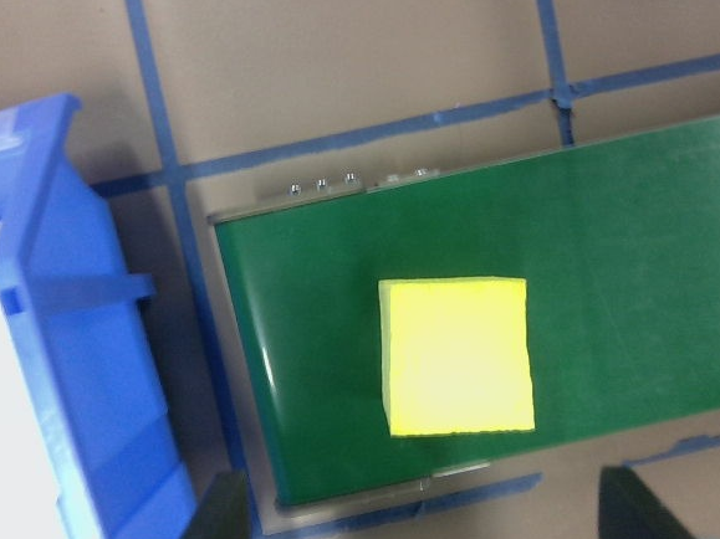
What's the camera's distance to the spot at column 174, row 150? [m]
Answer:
Around 0.364 m
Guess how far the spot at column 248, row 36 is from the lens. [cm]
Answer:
Around 36.0 cm
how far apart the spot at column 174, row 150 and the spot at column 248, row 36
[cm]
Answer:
Around 8.4 cm
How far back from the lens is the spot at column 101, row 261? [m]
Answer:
Around 0.325 m
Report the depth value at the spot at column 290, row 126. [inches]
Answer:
Around 14.3 in
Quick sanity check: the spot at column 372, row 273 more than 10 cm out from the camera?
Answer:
Yep
